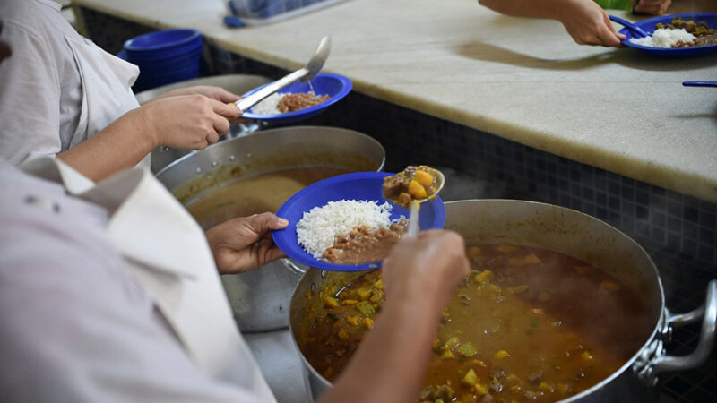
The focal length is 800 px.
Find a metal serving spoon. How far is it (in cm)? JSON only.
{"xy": [289, 77], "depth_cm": 122.3}
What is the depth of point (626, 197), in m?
1.061
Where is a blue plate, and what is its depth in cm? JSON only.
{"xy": [345, 192], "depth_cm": 106.8}
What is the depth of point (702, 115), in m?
0.995
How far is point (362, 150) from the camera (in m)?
1.234
